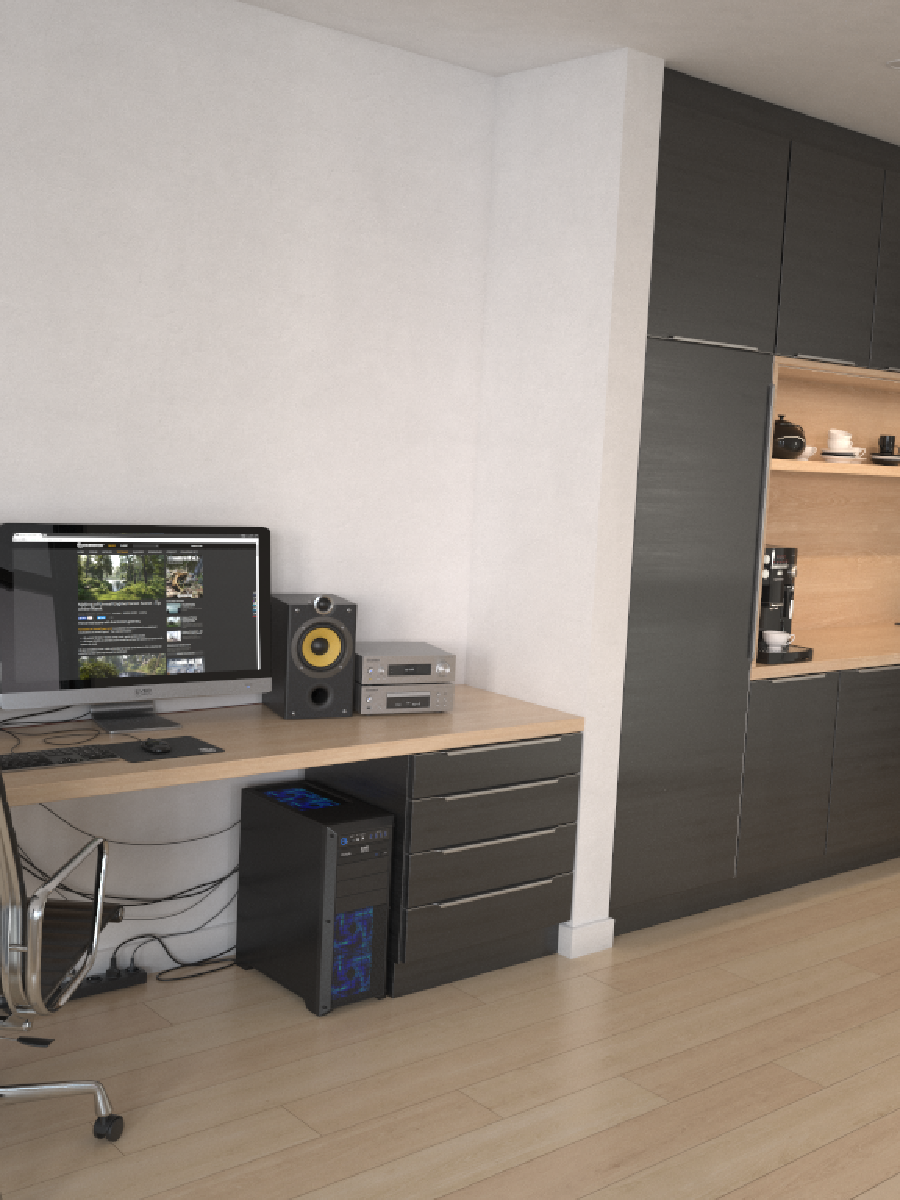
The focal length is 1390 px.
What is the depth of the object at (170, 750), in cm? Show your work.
Opposite edges: (114, 754), (208, 742)
Physical size: about 23.7 cm
Apparent size = sqrt((208 - 114)^2 + (754 - 742)^2) = 95 px
Distance from the camera = focal length * physical size / apparent size = 1390 * 23.7 / 95 = 346.8 cm
